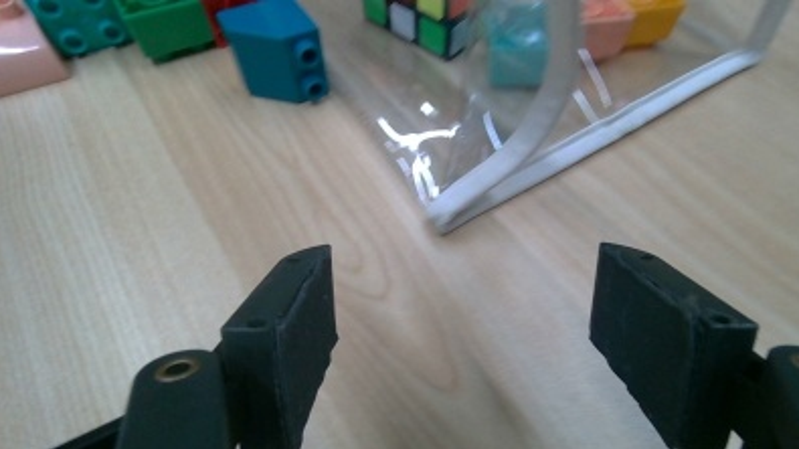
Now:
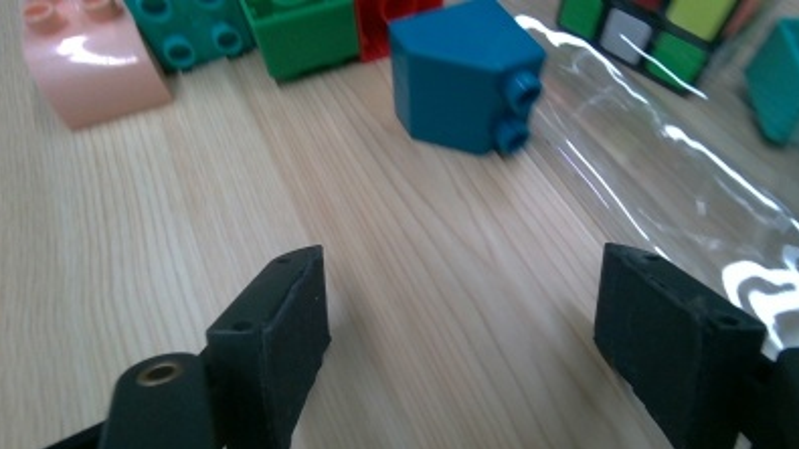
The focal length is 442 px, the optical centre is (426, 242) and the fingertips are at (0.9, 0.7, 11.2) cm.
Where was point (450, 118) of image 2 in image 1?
[269, 77]
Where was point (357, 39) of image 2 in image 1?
[210, 30]
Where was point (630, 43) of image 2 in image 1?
[406, 27]
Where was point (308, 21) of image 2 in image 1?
[168, 15]
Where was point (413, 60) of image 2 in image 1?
[232, 37]
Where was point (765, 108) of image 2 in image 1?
[489, 64]
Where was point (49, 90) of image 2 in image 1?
out of view
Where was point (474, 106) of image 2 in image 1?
[280, 66]
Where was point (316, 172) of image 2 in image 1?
[179, 119]
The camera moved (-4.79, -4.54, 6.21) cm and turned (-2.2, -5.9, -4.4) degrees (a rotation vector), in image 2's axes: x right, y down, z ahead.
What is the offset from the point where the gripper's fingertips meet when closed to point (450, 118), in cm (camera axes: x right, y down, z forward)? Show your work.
In image 1: (269, 77)
Lens distortion: small
Corrected for the turn = (269, 77) rotated by (2.2, 5.9, 4.4) degrees = (330, 53)
Shift in x = 330 − 450 = -120 px
Pixels from centre = 330 − 426 = -96 px
Depth = (focal length × move right − pixels from centre × move ahead) ÷ shift = (442 × (-4.79) − (-96) × 6.21) ÷ (-120) = (-2117.18 − (-596.16)) ÷ (-120) = -1521.02 ÷ (-120) = 12.7 cm
Right of the camera = (x − centre x) × depth ÷ focal length = (450 − 426) × 12.7 ÷ 442 = 0.7 cm
Down from the camera = (y − centre y) × depth ÷ focal length = (118 − 242) × 12.7 ÷ 442 = -3.6 cm
Offset = (right, down, depth) − fingertips = (0.7, -3.6, 12.7) − (0.9, 0.7, 11.2) = (-0.2, -4.3, 1.5) cm
Between the fingers? no
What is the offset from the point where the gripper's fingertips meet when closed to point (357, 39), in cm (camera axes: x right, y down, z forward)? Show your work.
In image 1: (210, 30)
Lens distortion: small
Corrected for the turn = (210, 30) rotated by (2.2, 5.9, 4.4) degrees = (277, 4)
Shift in x = 277 − 357 = -80 px
Pixels from centre = 277 − 426 = -149 px
Depth = (focal length × move right − pixels from centre × move ahead) ÷ shift = (442 × (-4.79) − (-149) × 6.21) ÷ (-80) = (-2117.18 − (-925.29)) ÷ (-80) = -1191.89 ÷ (-80) = 14.9 cm
Right of the camera = (x − centre x) × depth ÷ focal length = (357 − 426) × 14.9 ÷ 442 = -2.3 cm
Down from the camera = (y − centre y) × depth ÷ focal length = (39 − 242) × 14.9 ÷ 442 = -6.8 cm
Offset = (right, down, depth) − fingertips = (-2.3, -6.8, 14.9) − (0.9, 0.7, 11.2) = (-3.2, -7.5, 3.7) cm
Between the fingers? no
